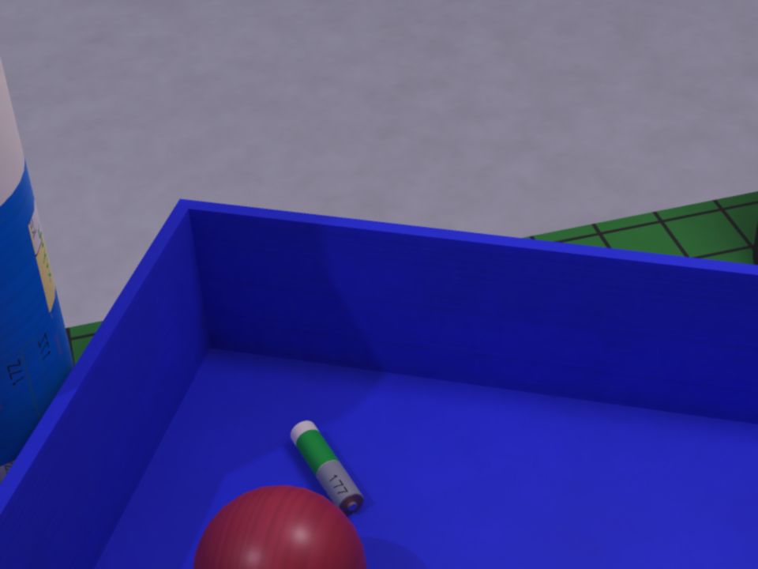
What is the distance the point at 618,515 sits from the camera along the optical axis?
1.685 ft

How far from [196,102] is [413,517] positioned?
5.267 feet

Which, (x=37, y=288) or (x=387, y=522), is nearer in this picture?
(x=37, y=288)

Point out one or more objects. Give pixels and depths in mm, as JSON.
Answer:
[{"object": "battery", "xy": [327, 468], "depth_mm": 525}]

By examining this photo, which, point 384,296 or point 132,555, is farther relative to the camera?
point 384,296

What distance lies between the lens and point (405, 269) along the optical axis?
0.544 metres

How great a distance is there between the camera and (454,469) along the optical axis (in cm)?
53.6

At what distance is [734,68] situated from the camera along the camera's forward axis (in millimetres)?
2066

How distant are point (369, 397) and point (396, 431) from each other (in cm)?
2.3

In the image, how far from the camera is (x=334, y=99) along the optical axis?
2.049 m

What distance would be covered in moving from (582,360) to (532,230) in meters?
1.237

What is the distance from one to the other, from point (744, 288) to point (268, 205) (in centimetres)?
136.8

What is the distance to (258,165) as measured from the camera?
1921 millimetres

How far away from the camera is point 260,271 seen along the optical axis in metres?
0.563

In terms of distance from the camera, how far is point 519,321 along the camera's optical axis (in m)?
0.545

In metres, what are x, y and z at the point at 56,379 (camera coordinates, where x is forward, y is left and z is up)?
(0.478, 0.109, -0.032)

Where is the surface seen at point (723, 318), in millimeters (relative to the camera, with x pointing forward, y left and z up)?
(520, -127, -13)
